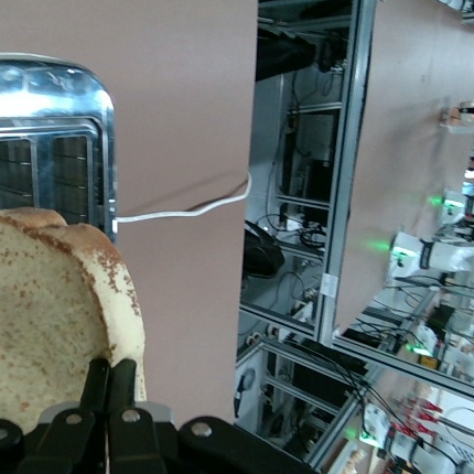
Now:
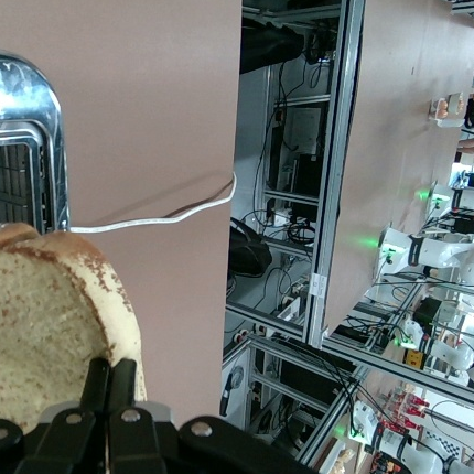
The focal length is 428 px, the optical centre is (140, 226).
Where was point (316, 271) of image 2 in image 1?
[327, 271]
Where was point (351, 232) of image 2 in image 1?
[361, 234]
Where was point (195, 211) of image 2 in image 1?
[214, 206]
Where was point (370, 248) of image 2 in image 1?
[381, 251]
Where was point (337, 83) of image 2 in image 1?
[348, 90]
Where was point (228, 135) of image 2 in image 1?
[244, 137]
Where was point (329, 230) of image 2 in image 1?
[339, 232]
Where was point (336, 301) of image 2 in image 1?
[347, 302]
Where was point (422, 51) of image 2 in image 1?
[433, 59]
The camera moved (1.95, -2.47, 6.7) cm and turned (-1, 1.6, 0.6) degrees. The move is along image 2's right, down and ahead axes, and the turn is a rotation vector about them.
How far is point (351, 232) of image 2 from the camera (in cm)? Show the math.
Same point in image 1: (361, 234)
Lens distortion: small
Corrected for the turn = (361, 234) rotated by (1, -1.6, -0.6) degrees = (346, 224)
Parallax in y = 224 - 232 = -8 px, too small to triangulate
Depth by eye ≈ 146.6 cm
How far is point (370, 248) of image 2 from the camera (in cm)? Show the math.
Same point in image 1: (381, 251)
Lens distortion: small
Corrected for the turn = (381, 251) rotated by (1, -1.6, -0.6) degrees = (366, 241)
Parallax in y = 241 - 248 = -7 px, too small to triangulate
Depth by eye ≈ 171.5 cm
